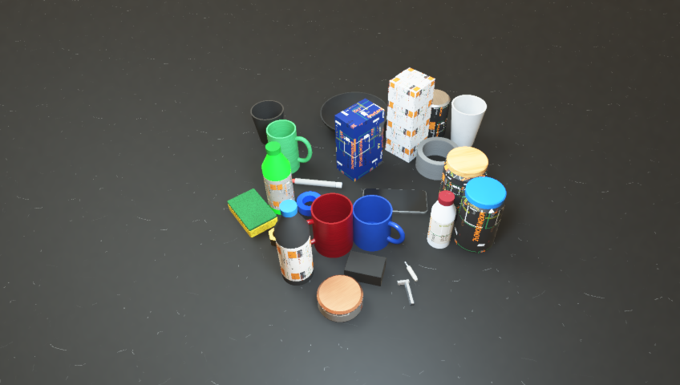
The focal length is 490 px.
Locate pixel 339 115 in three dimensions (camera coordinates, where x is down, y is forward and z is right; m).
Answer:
(-0.166, 1.070, -0.001)

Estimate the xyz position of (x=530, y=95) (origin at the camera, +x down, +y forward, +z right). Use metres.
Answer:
(-0.269, 1.377, 0.530)

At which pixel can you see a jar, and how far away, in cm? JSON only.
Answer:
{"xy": [479, 214], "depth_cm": 91.6}

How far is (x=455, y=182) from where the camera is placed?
98.6 cm

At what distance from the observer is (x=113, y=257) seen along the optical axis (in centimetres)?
101.8

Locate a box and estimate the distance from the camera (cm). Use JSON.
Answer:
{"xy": [366, 268], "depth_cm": 94.6}

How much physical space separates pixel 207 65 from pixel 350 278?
925 millimetres

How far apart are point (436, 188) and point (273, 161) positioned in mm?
386

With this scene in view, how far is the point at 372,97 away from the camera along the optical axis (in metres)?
1.320

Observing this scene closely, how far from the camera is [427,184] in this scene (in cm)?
114.5

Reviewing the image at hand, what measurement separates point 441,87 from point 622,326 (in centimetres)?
78.6

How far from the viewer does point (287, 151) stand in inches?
44.43

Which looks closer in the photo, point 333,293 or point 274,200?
point 333,293

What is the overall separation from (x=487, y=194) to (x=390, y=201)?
0.801ft

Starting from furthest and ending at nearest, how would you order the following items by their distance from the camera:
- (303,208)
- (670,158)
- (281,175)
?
(670,158)
(303,208)
(281,175)

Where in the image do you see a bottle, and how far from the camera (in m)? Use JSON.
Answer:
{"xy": [293, 245], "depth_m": 0.869}

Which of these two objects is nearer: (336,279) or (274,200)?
(336,279)

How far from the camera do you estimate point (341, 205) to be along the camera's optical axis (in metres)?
1.001

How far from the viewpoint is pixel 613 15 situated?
1.689 metres

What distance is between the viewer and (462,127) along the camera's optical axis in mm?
1175
